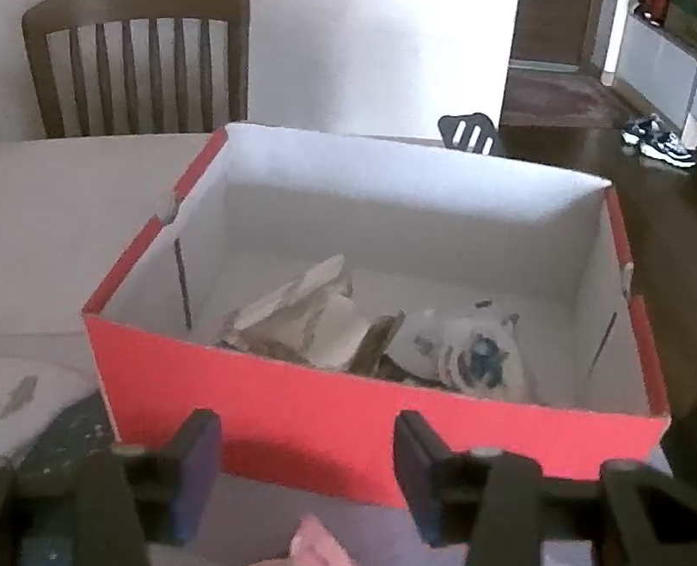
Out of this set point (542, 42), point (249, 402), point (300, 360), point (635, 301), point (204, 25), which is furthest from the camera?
point (542, 42)

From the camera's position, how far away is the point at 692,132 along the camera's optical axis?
237.0 cm

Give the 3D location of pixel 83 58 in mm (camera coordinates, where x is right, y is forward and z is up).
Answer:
(-539, 1176, 462)

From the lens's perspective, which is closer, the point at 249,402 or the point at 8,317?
the point at 249,402

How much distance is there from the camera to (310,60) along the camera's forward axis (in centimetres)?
128.2

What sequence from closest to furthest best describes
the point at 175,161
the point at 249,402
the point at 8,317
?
the point at 249,402
the point at 8,317
the point at 175,161

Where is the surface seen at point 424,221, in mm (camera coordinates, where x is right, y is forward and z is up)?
(56, 462, 45)

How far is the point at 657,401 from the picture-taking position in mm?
271

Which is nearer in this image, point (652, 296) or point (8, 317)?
point (8, 317)

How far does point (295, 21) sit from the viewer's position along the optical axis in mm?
1224

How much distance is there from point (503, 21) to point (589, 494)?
1.350 m

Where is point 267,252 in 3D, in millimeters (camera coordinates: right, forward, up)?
(-64, 505, 25)

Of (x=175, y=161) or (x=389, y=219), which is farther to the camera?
(x=175, y=161)

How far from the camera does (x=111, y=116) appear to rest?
1.248 meters

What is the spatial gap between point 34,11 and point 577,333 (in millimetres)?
1126

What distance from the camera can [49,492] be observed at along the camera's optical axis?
8.4cm

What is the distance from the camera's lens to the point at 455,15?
124.9cm

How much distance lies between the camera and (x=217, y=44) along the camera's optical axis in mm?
1185

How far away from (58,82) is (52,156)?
698mm

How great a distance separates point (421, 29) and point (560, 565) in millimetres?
1173

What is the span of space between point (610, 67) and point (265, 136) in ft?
9.721

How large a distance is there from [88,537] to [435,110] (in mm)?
1408

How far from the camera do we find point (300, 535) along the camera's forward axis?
0.934ft
